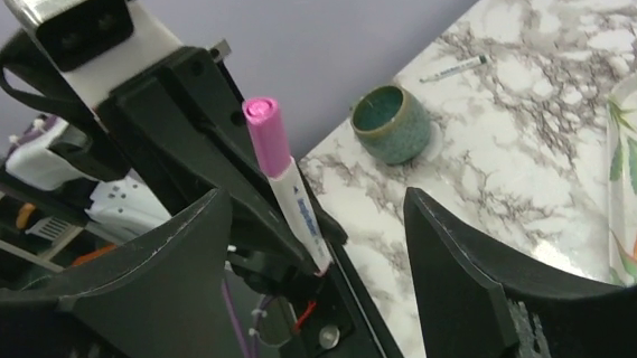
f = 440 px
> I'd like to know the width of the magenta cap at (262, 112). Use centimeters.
about 1.2 cm
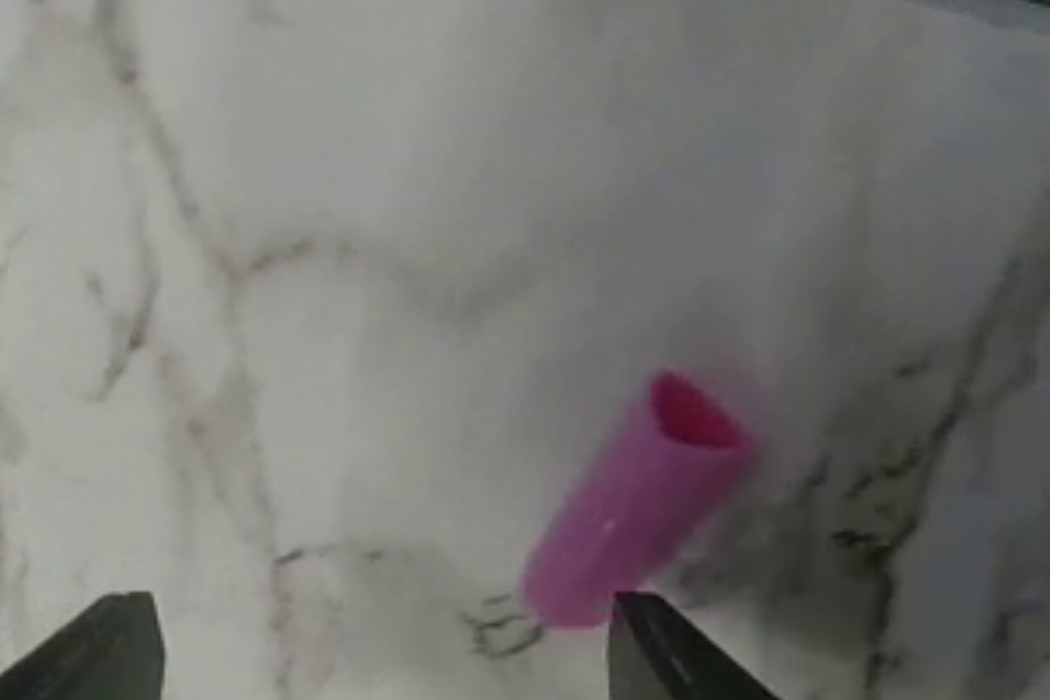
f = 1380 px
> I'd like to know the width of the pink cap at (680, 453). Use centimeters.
about 1.3 cm
